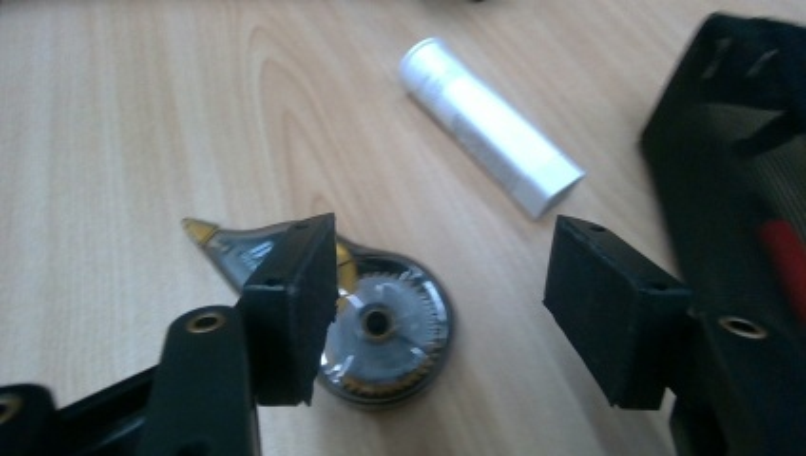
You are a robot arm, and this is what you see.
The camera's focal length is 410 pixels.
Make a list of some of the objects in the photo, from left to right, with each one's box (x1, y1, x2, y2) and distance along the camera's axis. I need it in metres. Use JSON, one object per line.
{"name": "white cylindrical tube", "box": [399, 38, 584, 218], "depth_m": 0.156}
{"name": "red object", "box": [758, 220, 806, 325], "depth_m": 0.151}

